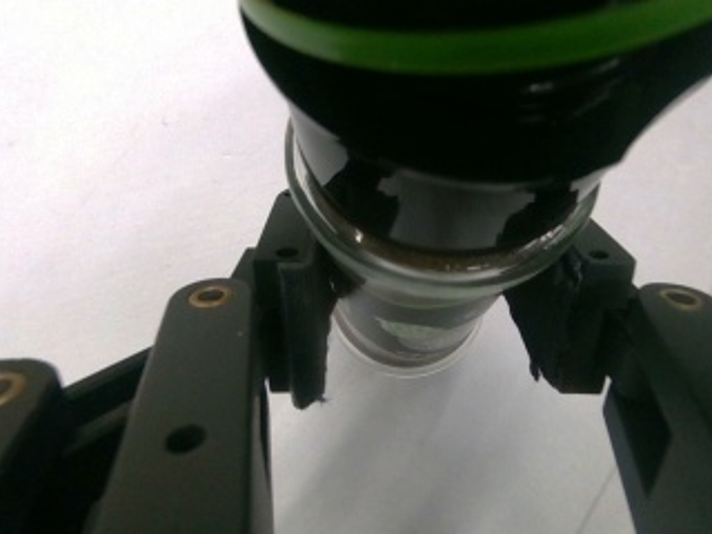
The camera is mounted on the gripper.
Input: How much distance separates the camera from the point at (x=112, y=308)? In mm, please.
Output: ~161 mm
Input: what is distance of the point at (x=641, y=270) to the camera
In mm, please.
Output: ~160 mm
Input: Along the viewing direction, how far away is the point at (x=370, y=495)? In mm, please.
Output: ~138 mm
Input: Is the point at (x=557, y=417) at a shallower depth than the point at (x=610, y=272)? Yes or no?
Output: No
